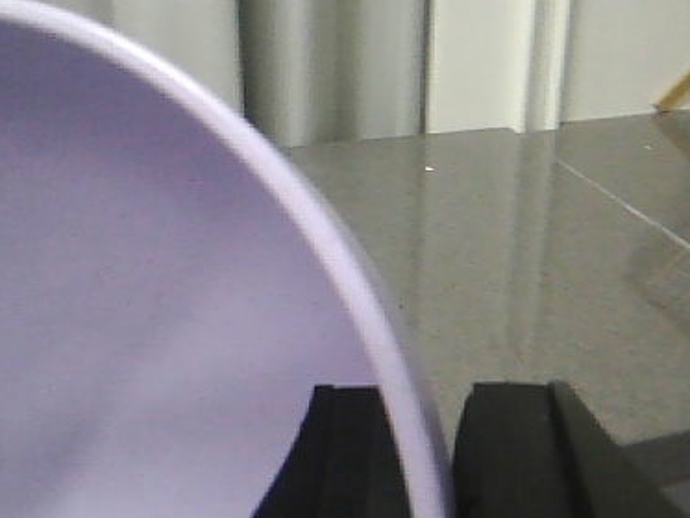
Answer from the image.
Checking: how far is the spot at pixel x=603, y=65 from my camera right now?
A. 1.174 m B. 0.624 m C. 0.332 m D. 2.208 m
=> A. 1.174 m
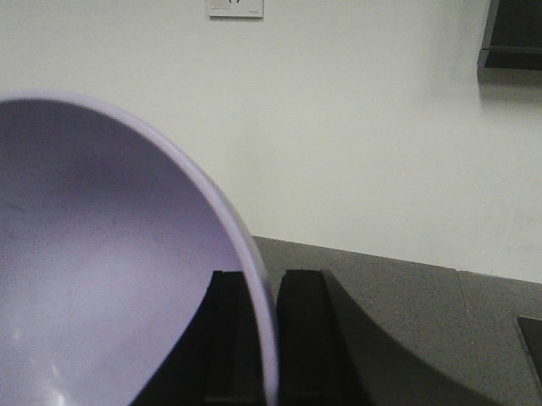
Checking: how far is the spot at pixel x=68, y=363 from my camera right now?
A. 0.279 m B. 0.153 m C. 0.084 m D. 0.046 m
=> B. 0.153 m
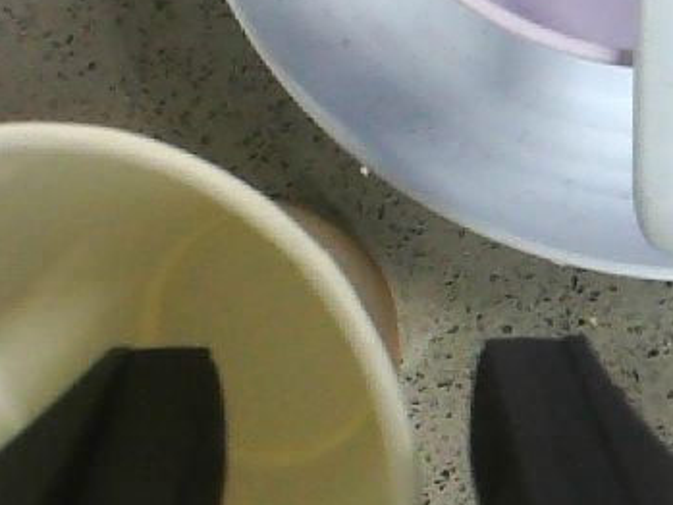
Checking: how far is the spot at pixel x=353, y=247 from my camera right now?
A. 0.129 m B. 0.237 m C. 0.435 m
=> B. 0.237 m
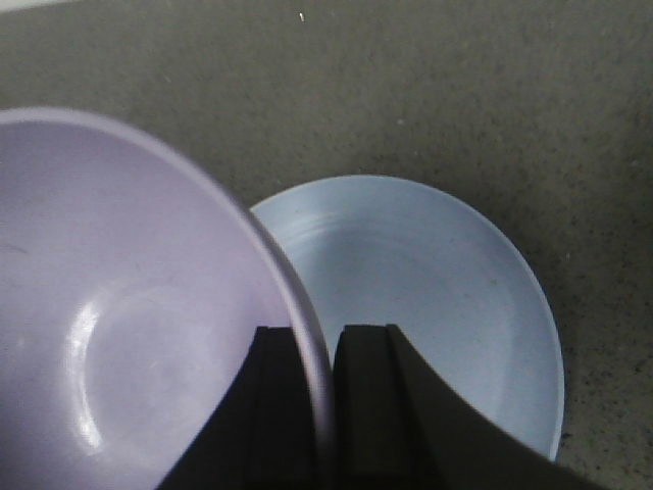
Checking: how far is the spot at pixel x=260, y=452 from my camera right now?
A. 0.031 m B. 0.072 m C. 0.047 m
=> B. 0.072 m
